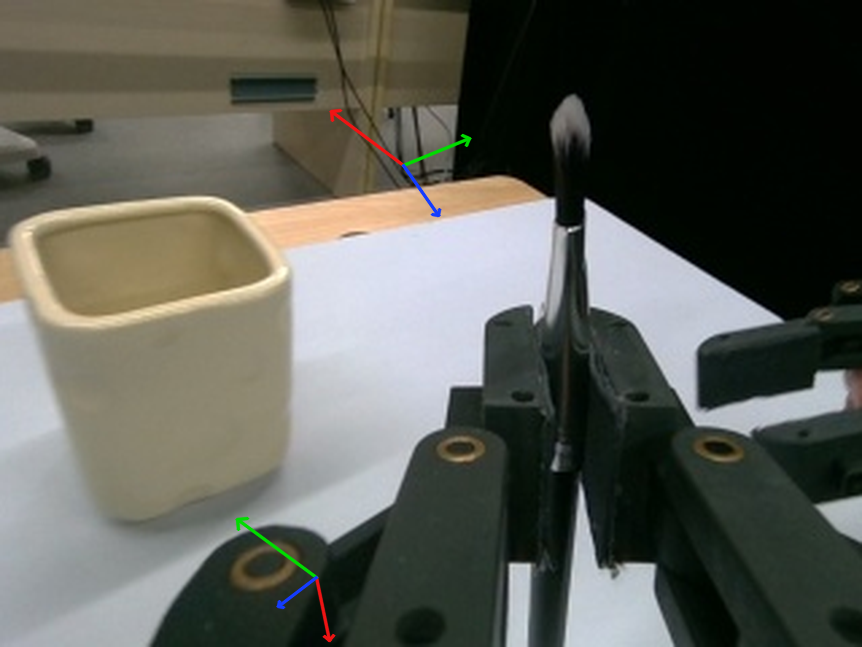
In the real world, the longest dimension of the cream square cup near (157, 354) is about 124 mm.
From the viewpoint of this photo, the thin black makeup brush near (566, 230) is 92 mm away.
